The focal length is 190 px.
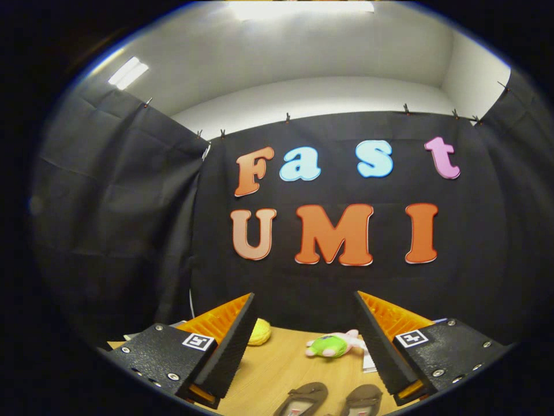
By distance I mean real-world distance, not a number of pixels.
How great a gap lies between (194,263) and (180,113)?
3.078 meters

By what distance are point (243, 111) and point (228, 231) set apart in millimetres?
1778

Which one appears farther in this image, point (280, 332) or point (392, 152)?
point (392, 152)

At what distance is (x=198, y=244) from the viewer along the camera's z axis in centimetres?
119.0

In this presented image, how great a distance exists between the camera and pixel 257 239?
101.9 centimetres

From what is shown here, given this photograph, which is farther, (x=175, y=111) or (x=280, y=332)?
(x=175, y=111)

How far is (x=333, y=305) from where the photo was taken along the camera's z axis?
0.737 m

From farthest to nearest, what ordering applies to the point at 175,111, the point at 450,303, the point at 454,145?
the point at 175,111 > the point at 454,145 > the point at 450,303

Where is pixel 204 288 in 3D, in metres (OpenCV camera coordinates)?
(-0.494, 0.583, 1.073)

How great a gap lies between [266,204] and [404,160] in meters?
0.800

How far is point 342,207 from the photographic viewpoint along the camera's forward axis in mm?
864

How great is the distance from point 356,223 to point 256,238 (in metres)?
0.533

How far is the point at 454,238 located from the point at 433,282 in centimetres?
26.2

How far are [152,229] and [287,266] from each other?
2.671 feet

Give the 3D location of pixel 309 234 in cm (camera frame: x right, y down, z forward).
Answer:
(15.3, 14.5, 89.5)

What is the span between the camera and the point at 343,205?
86.4cm

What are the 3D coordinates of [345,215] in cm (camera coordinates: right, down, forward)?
(32.1, 3.8, 84.3)

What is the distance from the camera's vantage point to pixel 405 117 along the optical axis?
84.4cm

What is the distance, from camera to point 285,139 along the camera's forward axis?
115.3 centimetres

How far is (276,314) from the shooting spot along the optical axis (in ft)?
2.748

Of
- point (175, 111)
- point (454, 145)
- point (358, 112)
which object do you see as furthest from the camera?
point (175, 111)

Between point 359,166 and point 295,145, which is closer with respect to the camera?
point 359,166

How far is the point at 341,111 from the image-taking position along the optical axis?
1.058m
